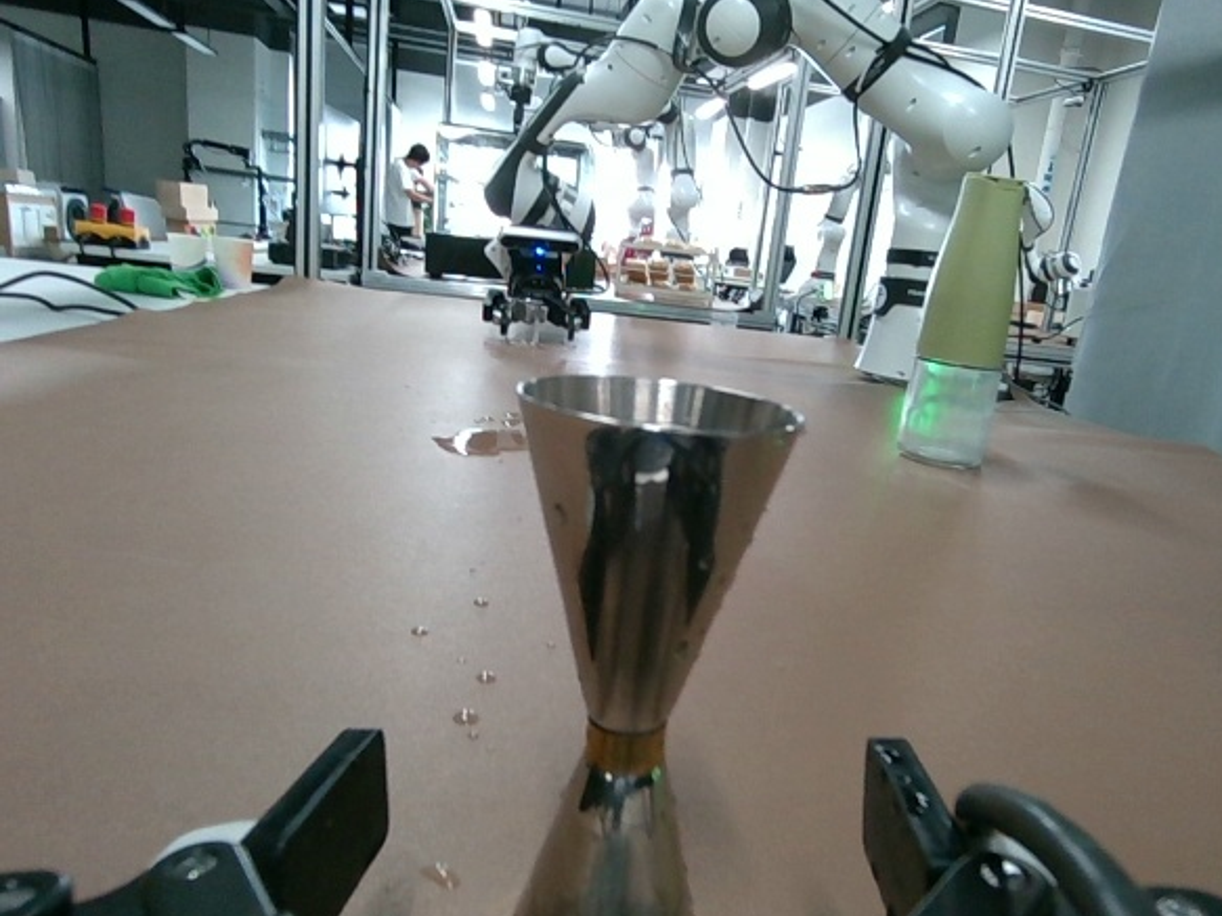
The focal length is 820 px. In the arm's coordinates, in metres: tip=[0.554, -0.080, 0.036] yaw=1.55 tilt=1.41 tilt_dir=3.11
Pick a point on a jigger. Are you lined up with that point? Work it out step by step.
Jigger: at (652, 564)
Spot straight below the gripper: (626, 775)
Gap right in the image ≈ 0.001 m
Gap up in the image ≈ -0.021 m, ignoring height (the point only appears above the landing spot because of the viewpoint)
Image right, in the arm's axes = (cos(yaw), sin(yaw)) = (cos(1.55), sin(1.55)) = (0.021, 1.000)
Image up, in the arm's axes = (-sin(yaw), cos(yaw)) = (-1.000, 0.021)
Move = gap right × image right + gap up × image up = 0.001 × (0.021, 1.000) + (-0.021) × (-1.000, 0.021) = (0.021, 0.001) m
New position = tip + move = (0.554, -0.080) + (0.021, 0.001) = (0.575, -0.079) m
Length of the move = √(0.021² + 0.001²) = 0.021 m
Lined up (within 0.02 m)? 0.021 ≥ 0.02, so no
